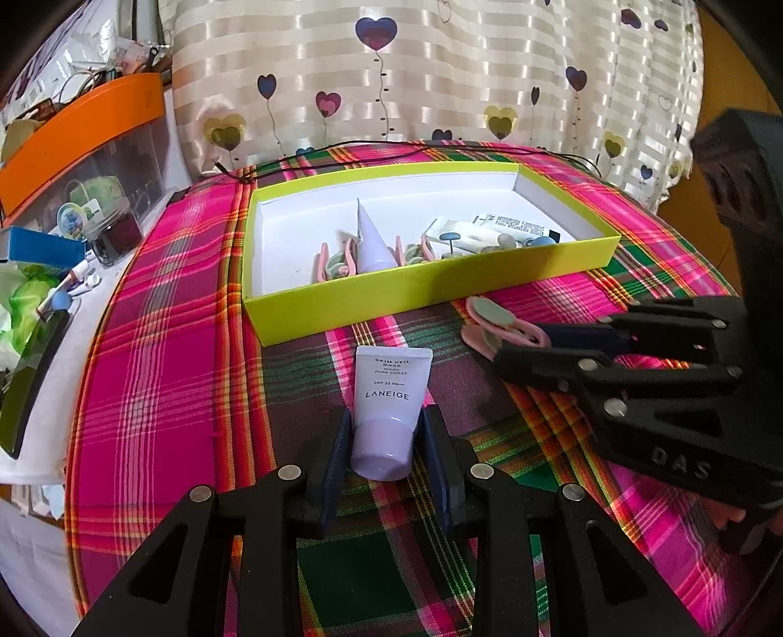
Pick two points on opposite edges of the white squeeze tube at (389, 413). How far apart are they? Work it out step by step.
Real span ≈ 2.5 cm
Edge pixels: (353, 412), (418, 415)
Span in the image = √((418 - 353)² + (415 - 412)²) = 65 px
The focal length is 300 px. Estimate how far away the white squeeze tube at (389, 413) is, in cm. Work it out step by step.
Depth = focal length × real span / span in the image = 300 × 2.5 / 65 = 11.5 cm
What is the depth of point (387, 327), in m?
0.167
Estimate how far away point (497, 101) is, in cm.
43.4
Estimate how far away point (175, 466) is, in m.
0.110
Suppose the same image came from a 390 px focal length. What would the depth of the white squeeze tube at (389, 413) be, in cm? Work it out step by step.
Depth = focal length × real span / span in the image = 390 × 2.5 / 65 = 15.0 cm
